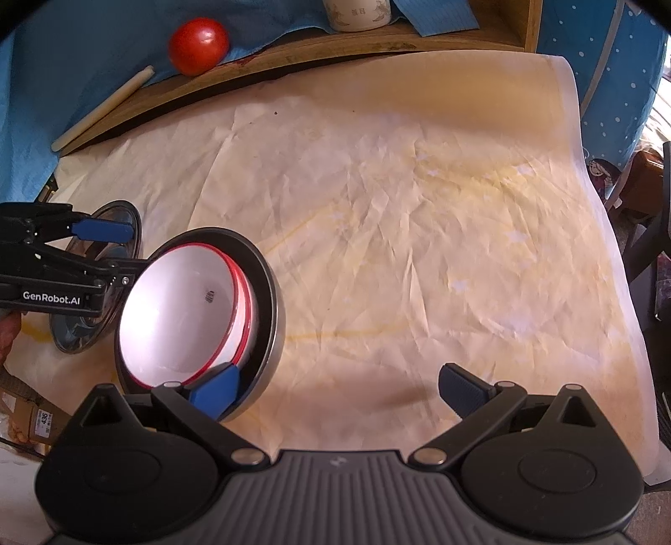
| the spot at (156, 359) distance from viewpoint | 15.7 centimetres |
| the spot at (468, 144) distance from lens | 22.9 centimetres |
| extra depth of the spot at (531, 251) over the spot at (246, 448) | 12.4 centimetres |
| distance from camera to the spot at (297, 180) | 24.9 centimetres |
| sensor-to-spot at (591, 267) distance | 16.8 centimetres |
